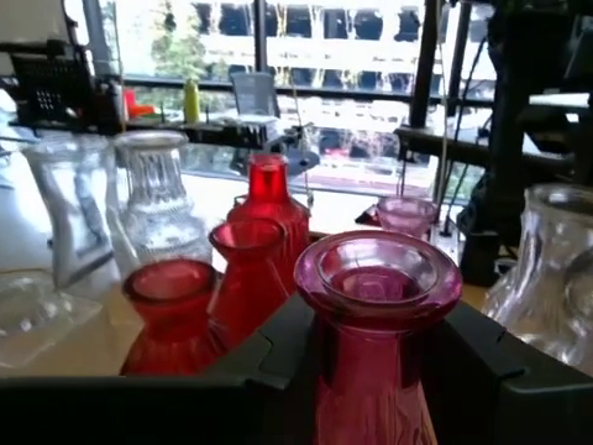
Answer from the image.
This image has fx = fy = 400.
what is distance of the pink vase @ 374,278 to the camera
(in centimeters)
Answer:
9.3 cm.
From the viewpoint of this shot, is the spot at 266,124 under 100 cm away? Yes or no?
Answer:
No.
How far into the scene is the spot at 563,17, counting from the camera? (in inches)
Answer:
19.8 in.
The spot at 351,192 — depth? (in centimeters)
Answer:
320.0 cm.
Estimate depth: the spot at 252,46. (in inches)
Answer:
121.8 in.
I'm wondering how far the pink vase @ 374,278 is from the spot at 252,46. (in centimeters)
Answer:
331.1 cm.
